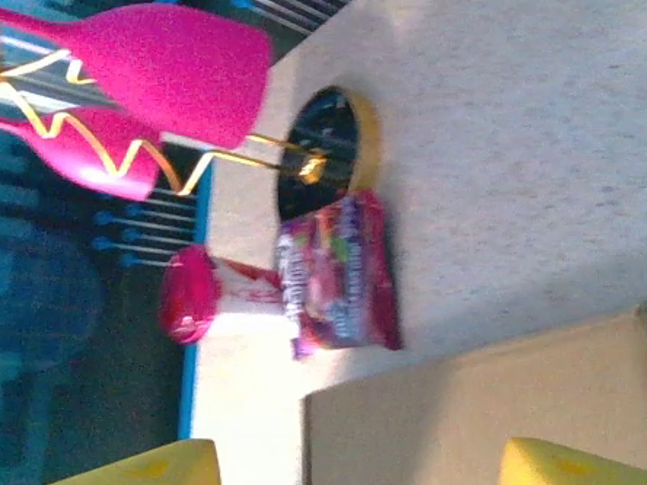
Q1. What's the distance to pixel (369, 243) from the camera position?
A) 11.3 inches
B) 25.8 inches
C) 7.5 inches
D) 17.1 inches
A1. D

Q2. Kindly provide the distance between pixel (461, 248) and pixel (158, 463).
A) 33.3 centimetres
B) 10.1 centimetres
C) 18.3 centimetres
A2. A

